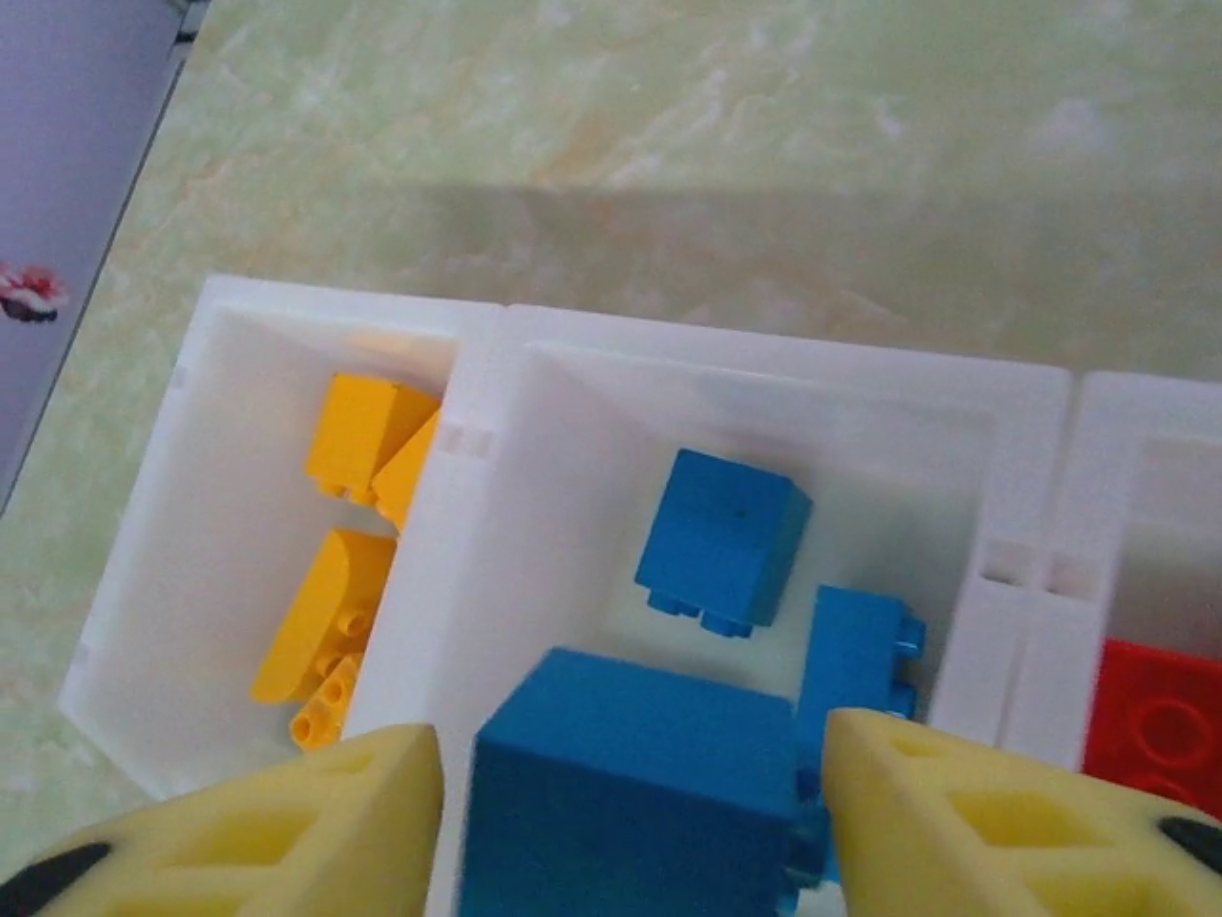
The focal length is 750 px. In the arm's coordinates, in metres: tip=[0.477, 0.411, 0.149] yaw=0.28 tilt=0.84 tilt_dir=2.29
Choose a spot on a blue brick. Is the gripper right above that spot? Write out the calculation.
Blue brick: pixel (613, 833)
Where the gripper would land: (630, 751)
Error right in the image: about -0.001 m
Error up in the image: about -0.009 m
Image right, in the arm's axes = (cos(yaw), sin(yaw)) = (cos(0.28), sin(0.28)) = (0.961, 0.276)
Image up, in the arm's axes = (-sin(yaw), cos(yaw)) = (-0.276, 0.961)
Move = error right * image right + error up * image up = -0.001 * (0.961, 0.276) + (-0.009) * (-0.276, 0.961) = (0.002, -0.009) m
Goal = tip + move = (0.477, 0.411) + (0.002, -0.009) = (0.479, 0.402) m
Distance to move = sqrt(0.002^2 + (-0.009)^2) = 0.009 m
Lined up (within 0.02 m)? 0.009 < 0.02, so yes
